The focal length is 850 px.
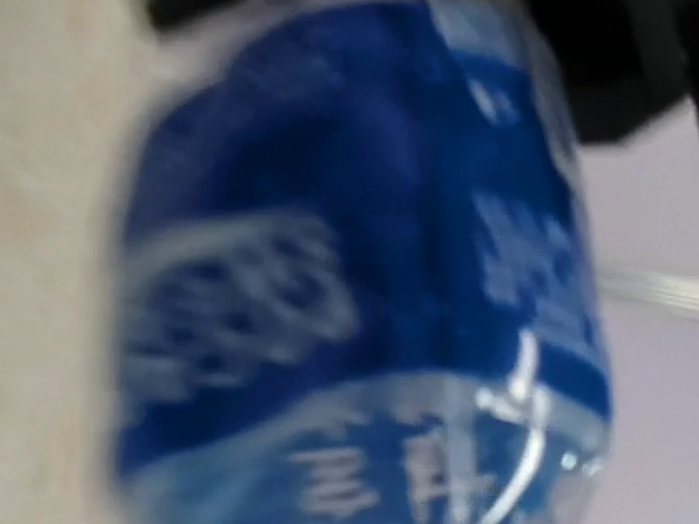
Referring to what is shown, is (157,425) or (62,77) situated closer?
(157,425)

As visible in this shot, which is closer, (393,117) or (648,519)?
(393,117)

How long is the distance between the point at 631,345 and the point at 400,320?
2.686ft

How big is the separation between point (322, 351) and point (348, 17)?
0.050m

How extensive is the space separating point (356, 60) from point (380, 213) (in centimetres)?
2.5

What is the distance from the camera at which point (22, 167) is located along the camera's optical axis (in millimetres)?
480

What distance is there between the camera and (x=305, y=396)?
83mm

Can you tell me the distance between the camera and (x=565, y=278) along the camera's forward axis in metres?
0.093

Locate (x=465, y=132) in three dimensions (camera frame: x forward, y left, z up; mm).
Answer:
(96, -13, 15)

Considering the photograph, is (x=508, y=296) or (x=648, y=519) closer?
(x=508, y=296)

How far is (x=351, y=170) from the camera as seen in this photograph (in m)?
0.094

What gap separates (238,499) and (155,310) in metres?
0.025

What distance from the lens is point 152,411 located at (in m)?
0.091

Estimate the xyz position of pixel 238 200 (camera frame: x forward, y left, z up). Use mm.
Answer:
(98, 13, 7)

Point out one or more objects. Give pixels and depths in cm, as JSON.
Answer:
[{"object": "blurred bottle", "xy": [356, 358], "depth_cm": 8.2}]

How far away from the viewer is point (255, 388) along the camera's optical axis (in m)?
0.086

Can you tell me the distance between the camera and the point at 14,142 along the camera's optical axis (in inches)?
18.30

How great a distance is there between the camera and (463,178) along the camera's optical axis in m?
0.092
